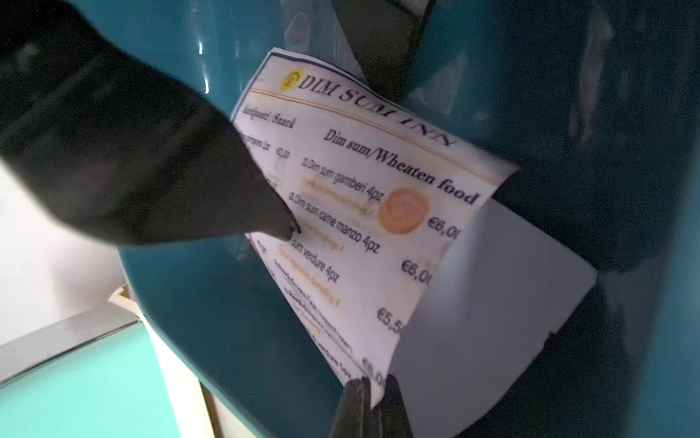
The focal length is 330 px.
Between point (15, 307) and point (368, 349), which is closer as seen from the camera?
point (368, 349)

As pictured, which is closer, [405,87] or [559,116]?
[559,116]

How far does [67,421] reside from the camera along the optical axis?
0.285m

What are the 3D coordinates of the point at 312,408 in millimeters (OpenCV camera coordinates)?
(-13, 63, 120)

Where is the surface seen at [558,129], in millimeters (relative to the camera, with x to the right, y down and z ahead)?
(64, -26, 98)

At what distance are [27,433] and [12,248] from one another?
0.271 m

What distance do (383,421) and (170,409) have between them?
0.348 metres

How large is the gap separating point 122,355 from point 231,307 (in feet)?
0.678

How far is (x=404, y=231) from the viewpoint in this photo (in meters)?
0.103

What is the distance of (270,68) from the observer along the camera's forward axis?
0.158 metres

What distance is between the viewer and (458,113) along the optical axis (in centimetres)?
11.7

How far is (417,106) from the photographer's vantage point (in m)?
0.126

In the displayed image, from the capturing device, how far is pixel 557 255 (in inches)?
4.10

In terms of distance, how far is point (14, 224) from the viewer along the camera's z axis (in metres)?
0.422

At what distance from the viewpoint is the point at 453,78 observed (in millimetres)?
115

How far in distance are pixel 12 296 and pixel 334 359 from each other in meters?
0.575

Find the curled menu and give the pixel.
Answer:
(380, 215)
